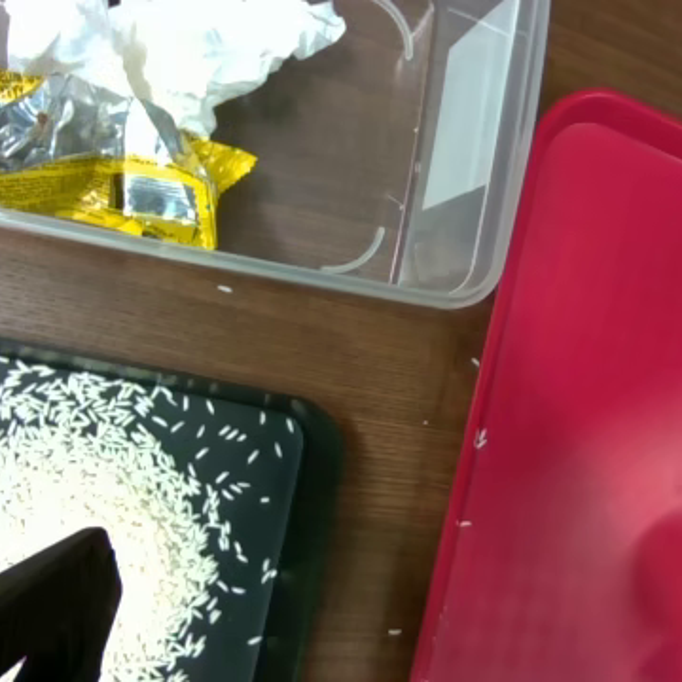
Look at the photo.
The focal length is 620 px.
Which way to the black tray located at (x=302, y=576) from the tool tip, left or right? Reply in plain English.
To reach the black tray, the hand has to go left.
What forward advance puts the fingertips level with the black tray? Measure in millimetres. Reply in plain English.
Measured along the approach axis, the fingertips are short of the black tray by 140 millimetres.
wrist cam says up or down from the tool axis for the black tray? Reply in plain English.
In my own camera frame, to point at the black tray I have to go down.
